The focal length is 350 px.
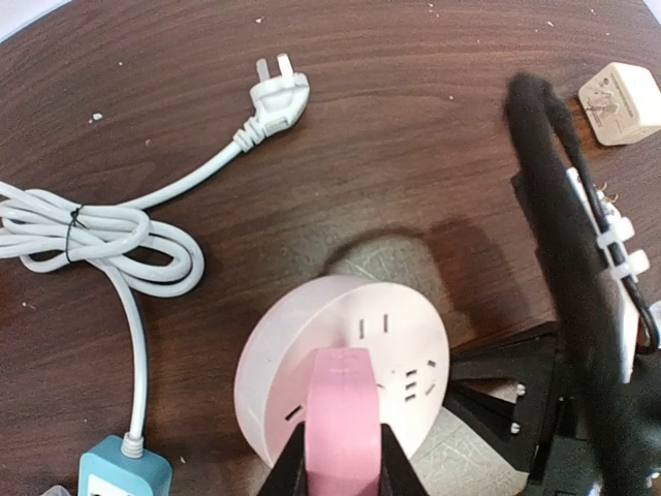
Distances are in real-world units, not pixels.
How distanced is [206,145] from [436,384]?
0.619ft

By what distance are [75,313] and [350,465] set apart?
0.667 feet

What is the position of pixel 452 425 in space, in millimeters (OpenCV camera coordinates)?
(70, 102, 189)

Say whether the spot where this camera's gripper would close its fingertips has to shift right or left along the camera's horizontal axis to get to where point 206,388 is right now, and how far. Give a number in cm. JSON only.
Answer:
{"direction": "left", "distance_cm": 7.7}

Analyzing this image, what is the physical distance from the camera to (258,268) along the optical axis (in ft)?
0.630

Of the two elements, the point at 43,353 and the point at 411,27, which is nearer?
the point at 43,353

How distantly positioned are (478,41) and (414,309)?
0.775 ft

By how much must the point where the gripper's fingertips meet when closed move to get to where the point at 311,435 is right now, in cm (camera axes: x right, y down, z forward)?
(-0.7, -1.5, -2.4)

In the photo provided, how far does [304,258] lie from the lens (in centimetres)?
19.5

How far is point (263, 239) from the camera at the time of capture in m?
0.195

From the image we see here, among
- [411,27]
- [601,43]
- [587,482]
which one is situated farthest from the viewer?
[601,43]

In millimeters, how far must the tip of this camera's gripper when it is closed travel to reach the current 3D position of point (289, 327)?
46

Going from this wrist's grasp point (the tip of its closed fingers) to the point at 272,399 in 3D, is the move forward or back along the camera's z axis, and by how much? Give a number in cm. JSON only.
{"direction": "forward", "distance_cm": 2.3}

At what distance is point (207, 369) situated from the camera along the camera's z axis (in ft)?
0.595

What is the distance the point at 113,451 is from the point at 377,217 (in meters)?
0.211

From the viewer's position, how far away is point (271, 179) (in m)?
0.200

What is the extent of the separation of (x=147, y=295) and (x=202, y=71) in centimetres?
15.4

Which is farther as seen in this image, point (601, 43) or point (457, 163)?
point (601, 43)

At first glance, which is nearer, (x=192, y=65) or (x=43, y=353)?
(x=43, y=353)

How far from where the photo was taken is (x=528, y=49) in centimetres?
23.9

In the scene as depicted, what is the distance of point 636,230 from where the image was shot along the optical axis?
225mm

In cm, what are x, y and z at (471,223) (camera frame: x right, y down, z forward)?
(8.3, -2.2, 20.8)

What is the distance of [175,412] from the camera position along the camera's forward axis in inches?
6.91

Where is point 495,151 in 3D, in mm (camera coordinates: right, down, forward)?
(108, -75, 218)

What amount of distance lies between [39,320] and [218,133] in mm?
177

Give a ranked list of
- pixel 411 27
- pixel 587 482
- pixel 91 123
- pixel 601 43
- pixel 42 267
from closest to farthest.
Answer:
1. pixel 587 482
2. pixel 42 267
3. pixel 91 123
4. pixel 411 27
5. pixel 601 43

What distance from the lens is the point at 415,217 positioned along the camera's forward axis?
0.205 metres
